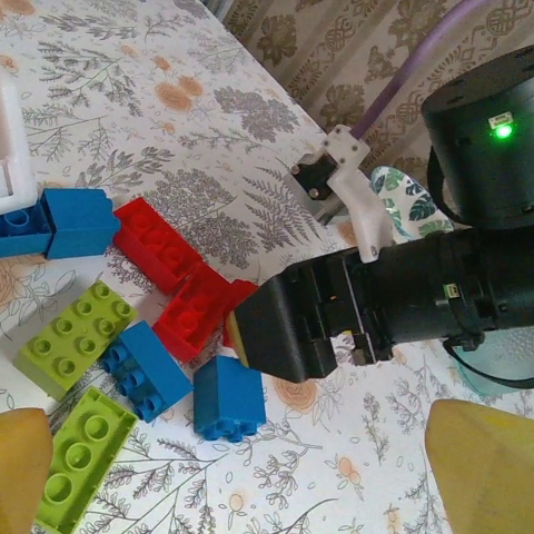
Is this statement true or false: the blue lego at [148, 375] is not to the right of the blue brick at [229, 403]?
True
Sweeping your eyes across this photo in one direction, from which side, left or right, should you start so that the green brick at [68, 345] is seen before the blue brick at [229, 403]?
Left
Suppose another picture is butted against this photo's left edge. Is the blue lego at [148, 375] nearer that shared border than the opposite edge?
Yes
